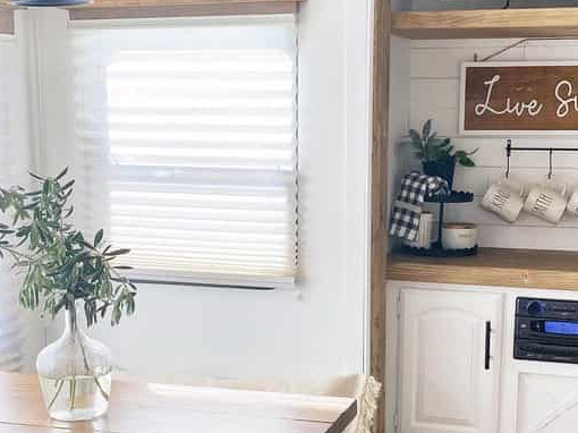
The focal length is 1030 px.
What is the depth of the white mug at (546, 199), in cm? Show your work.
Opposite edges: (528, 191), (565, 211)
Actual size ~ 14.8 cm
Apparent size = sqrt((565 - 528)**2 + (211 - 191)**2) = 42 px
Depth = focal length * actual size / apparent size = 1030 * 14.8 / 42 = 363.0 cm
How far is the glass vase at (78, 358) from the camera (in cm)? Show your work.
Opposite edges: (68, 308), (94, 421)
Actual size ~ 28.8 cm
Apparent size = sqrt((94 - 68)**2 + (421 - 308)**2) = 116 px
Depth = focal length * actual size / apparent size = 1030 * 28.8 / 116 = 255.7 cm
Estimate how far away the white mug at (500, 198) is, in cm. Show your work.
Opposite edges: (486, 189), (523, 210)
Actual size ~ 15.0 cm
Apparent size = sqrt((523 - 486)**2 + (210 - 189)**2) = 43 px
Depth = focal length * actual size / apparent size = 1030 * 15.0 / 43 = 359.3 cm
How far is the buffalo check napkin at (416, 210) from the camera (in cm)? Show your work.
Opposite edges: (429, 175), (410, 247)
Actual size ~ 25.6 cm
Apparent size = sqrt((429 - 410)**2 + (247 - 175)**2) = 74 px
Depth = focal length * actual size / apparent size = 1030 * 25.6 / 74 = 356.3 cm
